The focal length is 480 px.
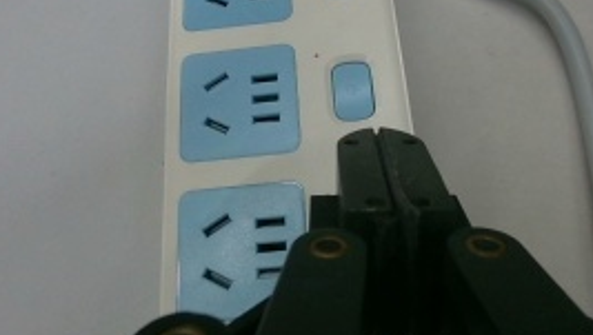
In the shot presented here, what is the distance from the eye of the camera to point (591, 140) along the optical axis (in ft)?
0.487

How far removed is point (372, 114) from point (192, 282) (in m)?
0.067

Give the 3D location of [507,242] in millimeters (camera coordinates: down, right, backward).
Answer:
(11, 31, -70)

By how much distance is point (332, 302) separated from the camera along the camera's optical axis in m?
0.061

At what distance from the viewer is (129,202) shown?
171 millimetres

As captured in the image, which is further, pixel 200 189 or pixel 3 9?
pixel 3 9

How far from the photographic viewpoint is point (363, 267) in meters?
0.068

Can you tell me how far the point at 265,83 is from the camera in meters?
0.144

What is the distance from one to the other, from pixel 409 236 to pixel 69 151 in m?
0.145

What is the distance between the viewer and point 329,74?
0.142m

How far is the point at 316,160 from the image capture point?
0.135m

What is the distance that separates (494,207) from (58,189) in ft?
0.486

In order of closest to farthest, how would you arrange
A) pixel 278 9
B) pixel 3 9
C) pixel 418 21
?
pixel 278 9
pixel 418 21
pixel 3 9

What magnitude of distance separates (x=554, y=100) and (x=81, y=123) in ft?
0.554

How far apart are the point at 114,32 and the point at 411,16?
0.380 feet

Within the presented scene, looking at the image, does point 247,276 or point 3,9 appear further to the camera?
point 3,9

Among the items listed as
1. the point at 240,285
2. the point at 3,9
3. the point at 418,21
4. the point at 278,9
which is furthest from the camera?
the point at 3,9

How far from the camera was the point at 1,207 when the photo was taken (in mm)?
178

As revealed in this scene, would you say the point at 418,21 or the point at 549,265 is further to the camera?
the point at 418,21

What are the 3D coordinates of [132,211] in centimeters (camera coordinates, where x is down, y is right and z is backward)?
(1.5, -5.5, -17.0)

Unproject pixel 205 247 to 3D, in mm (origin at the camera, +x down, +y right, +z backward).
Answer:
(21, -24, -133)

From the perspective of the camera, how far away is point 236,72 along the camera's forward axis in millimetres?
146
